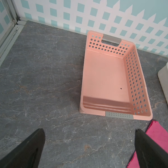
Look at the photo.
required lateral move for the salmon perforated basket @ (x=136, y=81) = right
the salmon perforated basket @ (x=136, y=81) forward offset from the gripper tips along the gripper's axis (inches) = 9.9
